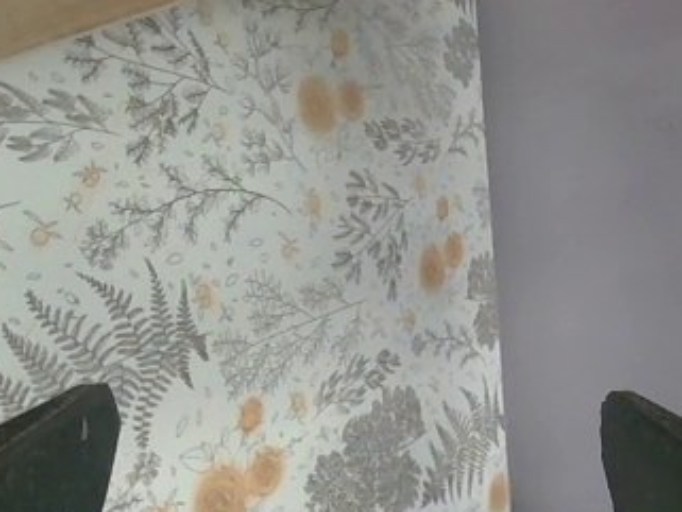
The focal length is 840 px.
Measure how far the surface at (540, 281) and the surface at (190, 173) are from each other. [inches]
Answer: Around 16.9 inches.
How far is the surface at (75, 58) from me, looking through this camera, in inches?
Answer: Depth: 16.2 inches.
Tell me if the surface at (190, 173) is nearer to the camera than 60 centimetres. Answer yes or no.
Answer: Yes
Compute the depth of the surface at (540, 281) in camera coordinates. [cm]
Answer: I'd say 79.3 centimetres.
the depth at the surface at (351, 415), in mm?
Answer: I'd estimate 582 millimetres.
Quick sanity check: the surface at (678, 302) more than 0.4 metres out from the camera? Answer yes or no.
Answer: Yes
